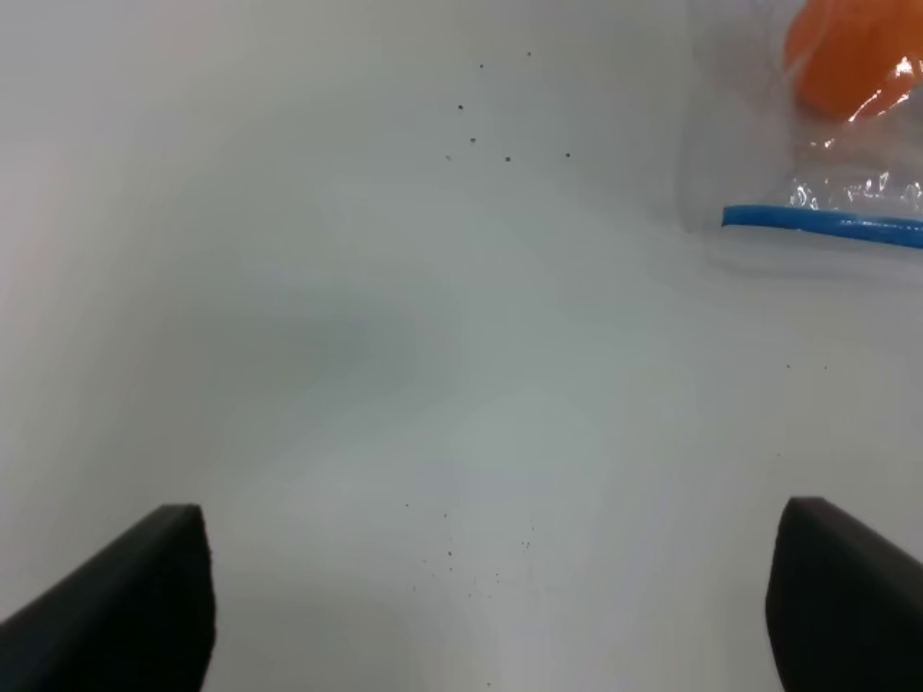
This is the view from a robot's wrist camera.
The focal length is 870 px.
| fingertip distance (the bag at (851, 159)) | 17.6 inches |
